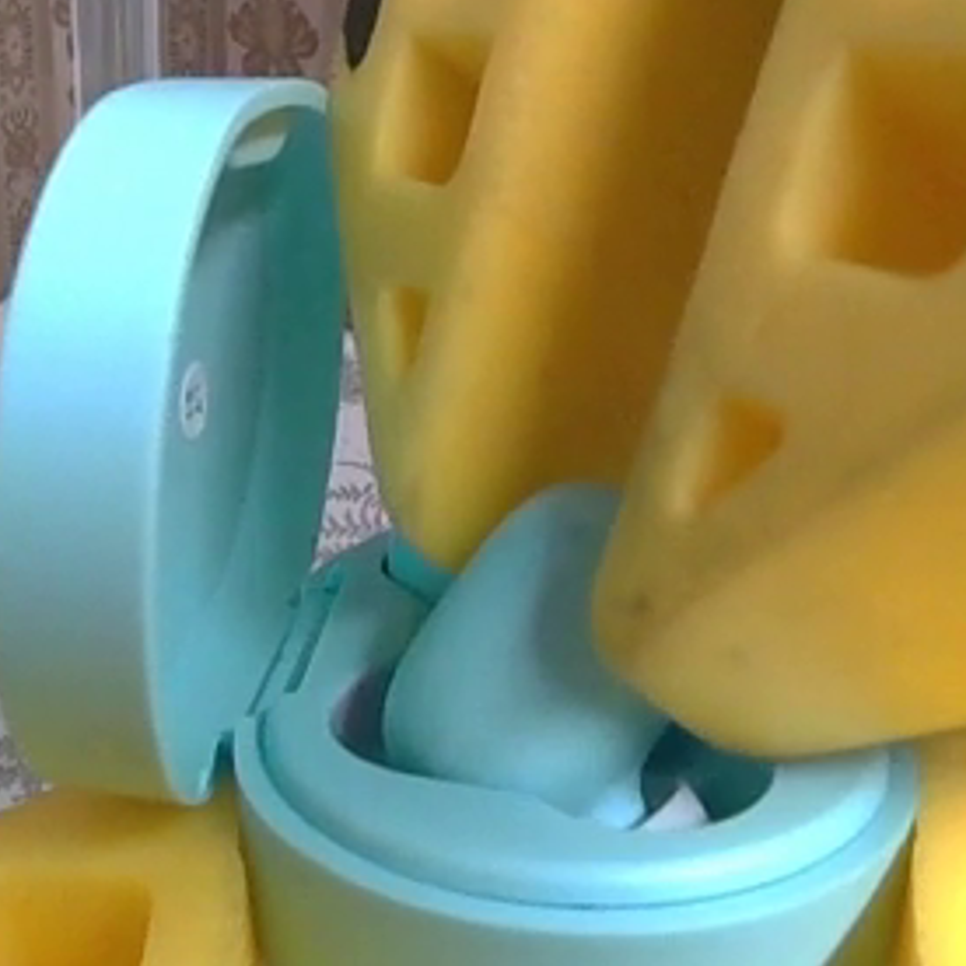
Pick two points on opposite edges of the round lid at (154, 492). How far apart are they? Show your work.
Real size: about 4.0 cm
Edges: (117, 794), (206, 82)
Size in the image = sqrt((206 - 117)^2 + (794 - 82)^2) = 718 px
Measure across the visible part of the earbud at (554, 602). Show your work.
Real size: about 1.7 cm
Edges: (507, 790), (583, 488)
Size in the image = sqrt((583 - 507)^2 + (790 - 488)^2) = 311 px
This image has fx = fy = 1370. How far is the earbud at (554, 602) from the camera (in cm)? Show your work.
Depth = focal length * real size / size in the image = 1370 * 1.7 / 311 = 7.5 cm
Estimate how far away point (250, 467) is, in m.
0.090
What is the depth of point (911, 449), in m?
0.054
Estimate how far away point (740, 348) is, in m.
0.062
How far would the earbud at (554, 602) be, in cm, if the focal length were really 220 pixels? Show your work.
Depth = focal length * real size / size in the image = 220 * 1.7 / 311 = 1.2 cm
